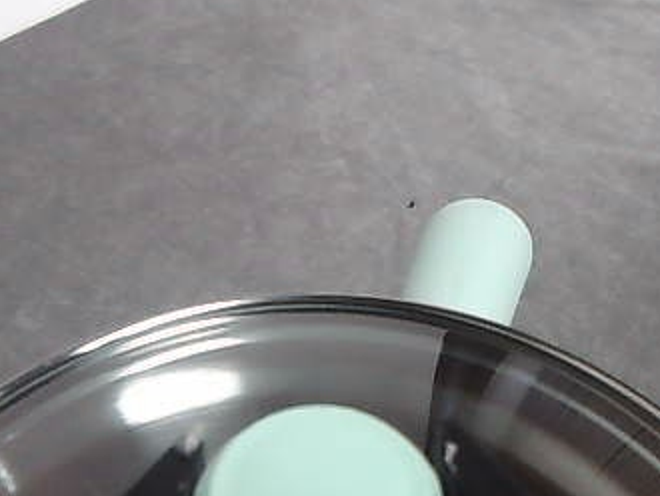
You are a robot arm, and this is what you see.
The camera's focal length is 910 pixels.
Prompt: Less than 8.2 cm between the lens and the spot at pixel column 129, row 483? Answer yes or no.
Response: no

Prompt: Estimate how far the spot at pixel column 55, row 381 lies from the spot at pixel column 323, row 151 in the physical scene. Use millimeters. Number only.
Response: 343

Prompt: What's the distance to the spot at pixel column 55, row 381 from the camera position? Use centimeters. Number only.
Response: 16.3

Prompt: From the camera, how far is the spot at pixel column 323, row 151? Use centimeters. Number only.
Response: 49.4

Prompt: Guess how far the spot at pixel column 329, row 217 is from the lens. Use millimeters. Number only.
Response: 451

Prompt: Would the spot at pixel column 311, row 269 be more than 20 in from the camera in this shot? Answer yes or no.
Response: no

